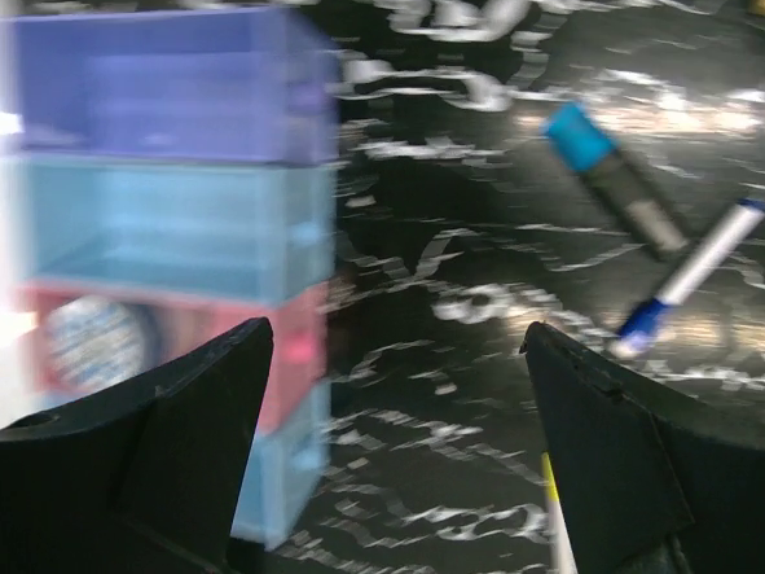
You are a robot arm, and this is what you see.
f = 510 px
- Would the NumPy slice img[:, img.shape[1] // 2:] include the part of the purple bin @ (158, 82)?
- no
- Suppose a robot must pull the light blue bin @ (171, 224), not push it, so it ends up further off-centre in the image. Which side of the light blue bin @ (171, 224) should the gripper hold, right or left?
- left
